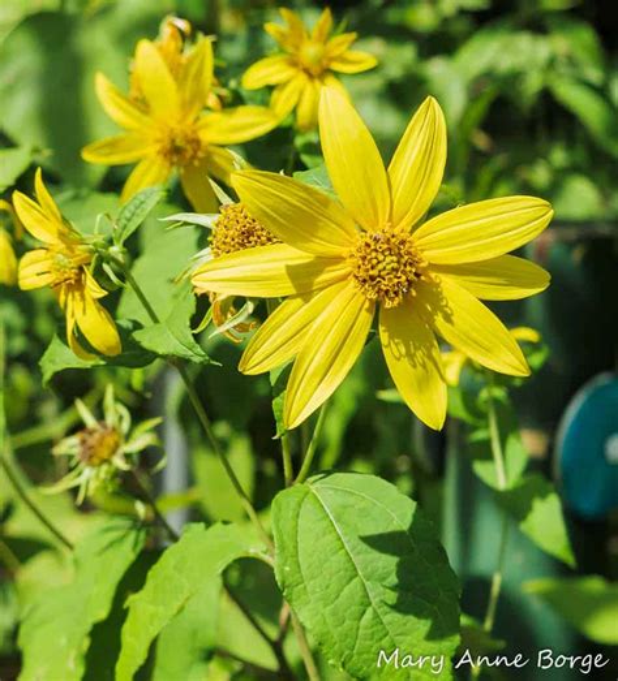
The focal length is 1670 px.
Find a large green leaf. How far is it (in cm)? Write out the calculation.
Position in the image: (364, 574)
Edges: (301, 486), (442, 676)
Apparent size = √((442 − 301)² + (676 − 486)²) = 237 px
Physical size ≈ 4.7 cm
Distance from the camera = focal length × physical size / apparent size = 1670 × 4.7 / 237 = 33.1 cm
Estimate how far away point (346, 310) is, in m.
0.337
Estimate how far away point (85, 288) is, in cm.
35.0
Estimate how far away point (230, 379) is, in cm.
48.3
